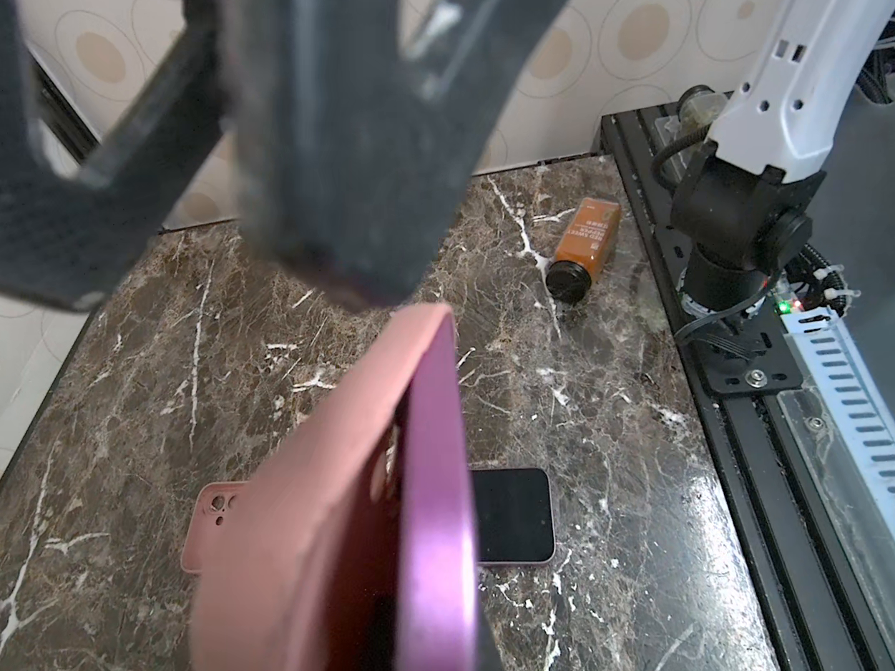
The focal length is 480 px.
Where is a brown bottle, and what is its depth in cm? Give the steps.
Position in the image: (587, 242)
Opposite edges: (560, 300), (607, 200)
Apparent span = √((607 − 560)² + (300 − 200)²) = 110 px
Physical span ≈ 11.1 cm
Distance = focal length × physical span / apparent span = 480 × 11.1 / 110 = 48.4 cm
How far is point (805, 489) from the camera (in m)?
0.348
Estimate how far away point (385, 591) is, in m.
0.075
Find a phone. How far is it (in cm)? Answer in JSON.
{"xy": [515, 531], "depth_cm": 37.1}
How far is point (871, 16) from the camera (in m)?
0.262
